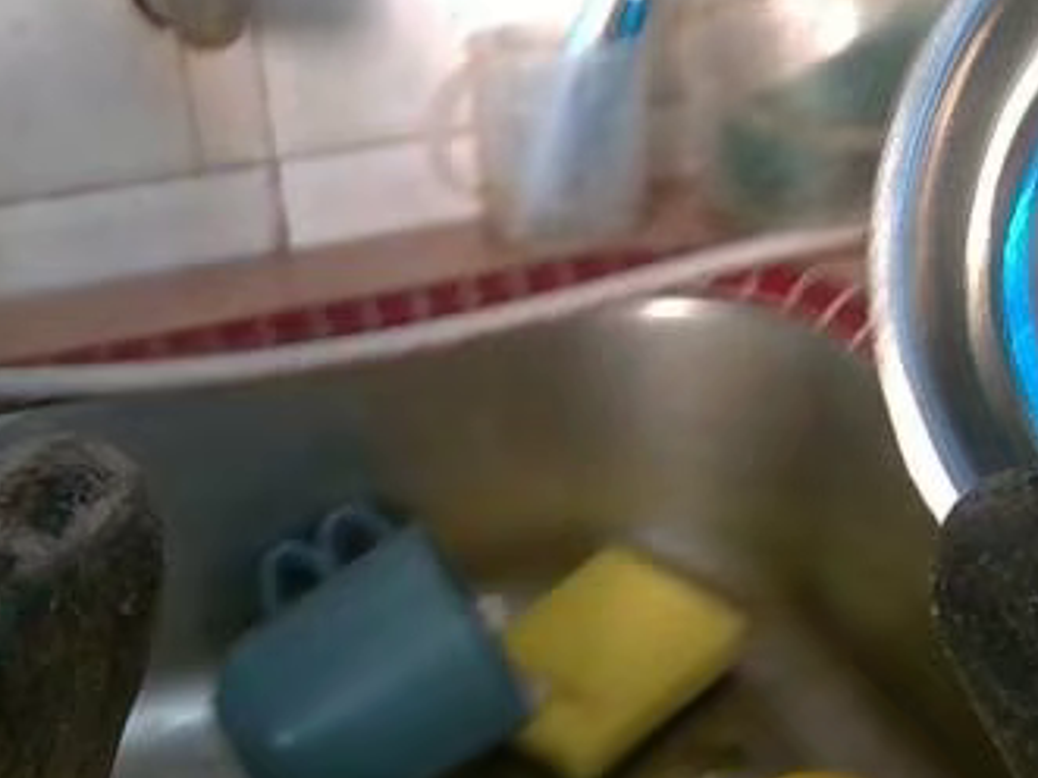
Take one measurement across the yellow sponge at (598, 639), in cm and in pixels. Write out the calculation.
True size ≈ 6.8 cm
Endpoints: (555, 588), (666, 721)
Size in pixels = √((666 − 555)² + (721 − 588)²) = 173 px
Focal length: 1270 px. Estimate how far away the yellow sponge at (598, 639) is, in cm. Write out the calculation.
Depth = focal length × true size / size in pixels = 1270 × 6.8 / 173 = 49.9 cm
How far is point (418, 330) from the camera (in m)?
0.455
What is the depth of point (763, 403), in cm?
47.1
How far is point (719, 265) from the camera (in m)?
0.475
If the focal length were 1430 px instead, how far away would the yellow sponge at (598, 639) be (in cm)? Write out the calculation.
Depth = focal length × true size / size in pixels = 1430 × 6.8 / 173 = 56.2 cm
